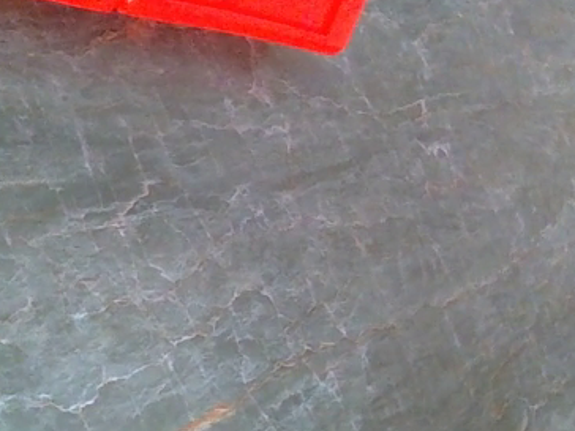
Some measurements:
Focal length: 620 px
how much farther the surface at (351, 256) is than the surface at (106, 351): 0.093 meters
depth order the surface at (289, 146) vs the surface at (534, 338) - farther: The surface at (534, 338)
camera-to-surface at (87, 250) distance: 0.233 meters
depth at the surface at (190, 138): 0.276 meters
